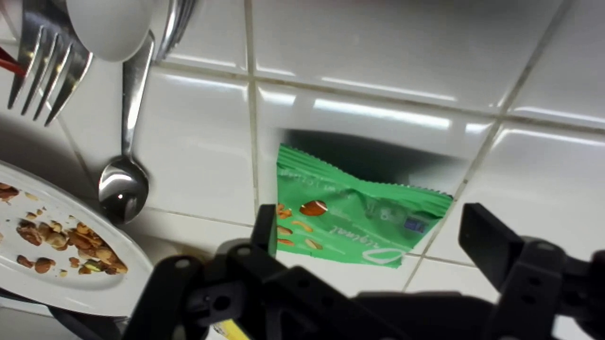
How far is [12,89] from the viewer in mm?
181

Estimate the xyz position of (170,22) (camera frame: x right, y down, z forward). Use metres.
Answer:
(-0.056, -0.063, 0.145)

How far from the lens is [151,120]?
184mm

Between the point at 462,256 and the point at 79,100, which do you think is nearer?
the point at 79,100

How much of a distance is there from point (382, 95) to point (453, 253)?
12.3 centimetres

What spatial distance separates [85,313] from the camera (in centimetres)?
36.0

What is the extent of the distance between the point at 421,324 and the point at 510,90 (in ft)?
0.34

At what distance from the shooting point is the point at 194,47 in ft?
0.50

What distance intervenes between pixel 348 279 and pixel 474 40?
185mm

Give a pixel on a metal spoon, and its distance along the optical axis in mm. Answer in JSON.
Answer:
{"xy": [124, 189], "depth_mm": 210}

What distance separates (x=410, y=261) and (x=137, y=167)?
0.602 feet

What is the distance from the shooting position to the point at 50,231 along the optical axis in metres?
0.26

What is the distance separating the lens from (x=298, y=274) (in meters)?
0.10

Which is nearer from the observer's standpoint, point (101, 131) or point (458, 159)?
point (458, 159)

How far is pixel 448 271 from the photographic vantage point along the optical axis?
23.2cm

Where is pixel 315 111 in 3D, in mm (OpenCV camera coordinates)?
(5, -29, 163)

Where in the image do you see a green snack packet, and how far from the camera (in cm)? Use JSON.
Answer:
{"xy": [349, 212], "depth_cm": 17.3}

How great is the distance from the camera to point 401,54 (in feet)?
0.45

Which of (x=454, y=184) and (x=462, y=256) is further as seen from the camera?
(x=462, y=256)
